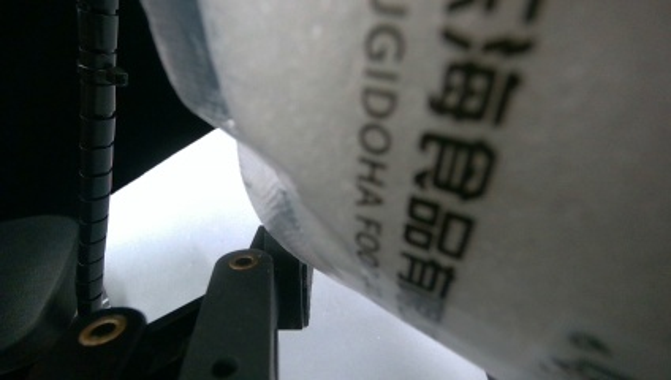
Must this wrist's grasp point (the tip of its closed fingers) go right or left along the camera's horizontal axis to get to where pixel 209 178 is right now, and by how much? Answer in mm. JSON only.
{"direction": "left", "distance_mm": 122}

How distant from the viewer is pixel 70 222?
18.6cm

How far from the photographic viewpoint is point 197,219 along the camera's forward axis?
0.919 feet

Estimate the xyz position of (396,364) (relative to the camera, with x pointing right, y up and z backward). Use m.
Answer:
(0.031, -0.089, -0.173)

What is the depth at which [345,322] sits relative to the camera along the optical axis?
195mm

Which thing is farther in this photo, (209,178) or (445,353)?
(209,178)

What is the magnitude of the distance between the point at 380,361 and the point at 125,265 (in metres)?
0.208

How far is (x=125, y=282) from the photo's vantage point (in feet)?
0.833

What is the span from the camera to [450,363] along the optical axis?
0.551ft

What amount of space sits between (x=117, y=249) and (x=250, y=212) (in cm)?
11.5

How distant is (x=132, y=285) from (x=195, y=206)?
7.5cm

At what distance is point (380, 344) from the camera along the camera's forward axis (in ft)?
0.597

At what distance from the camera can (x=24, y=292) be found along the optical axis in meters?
0.154

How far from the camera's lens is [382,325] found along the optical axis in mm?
188

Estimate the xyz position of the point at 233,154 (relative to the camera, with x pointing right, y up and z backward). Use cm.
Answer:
(-9.7, 3.3, -32.8)

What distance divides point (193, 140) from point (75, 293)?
224 mm

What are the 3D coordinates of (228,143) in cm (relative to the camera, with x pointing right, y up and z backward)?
(-10.5, 4.6, -34.2)

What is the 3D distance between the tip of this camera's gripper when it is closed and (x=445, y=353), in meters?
0.106

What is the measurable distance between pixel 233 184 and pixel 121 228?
4.08 inches

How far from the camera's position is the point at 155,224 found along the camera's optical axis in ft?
0.946

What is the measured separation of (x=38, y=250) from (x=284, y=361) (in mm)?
138
